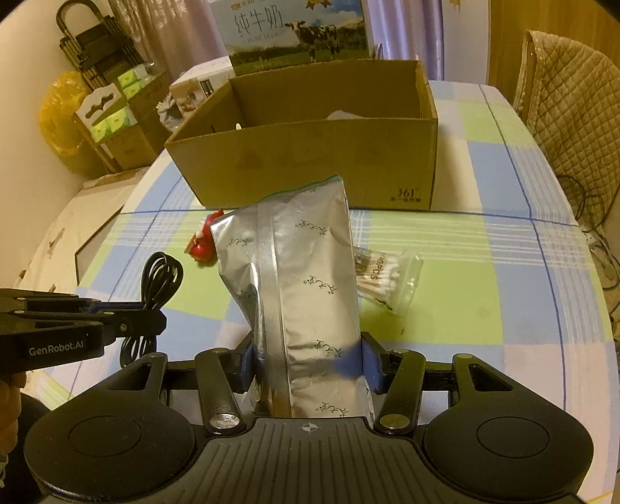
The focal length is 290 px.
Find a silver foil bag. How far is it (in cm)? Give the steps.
Location: (285, 252)
Endpoints: (241, 309), (356, 295)
Span in the image = sqrt((356 - 241)**2 + (309 - 295)**2) = 116 px
Physical span ~ 5.2 cm
Distance = focal length * physical span / span in the image = 290 * 5.2 / 116 = 13.0 cm
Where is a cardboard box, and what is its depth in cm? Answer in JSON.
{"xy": [285, 147], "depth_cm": 30.3}
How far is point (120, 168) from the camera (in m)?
1.223
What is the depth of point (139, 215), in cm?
47.5
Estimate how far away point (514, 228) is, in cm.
29.6
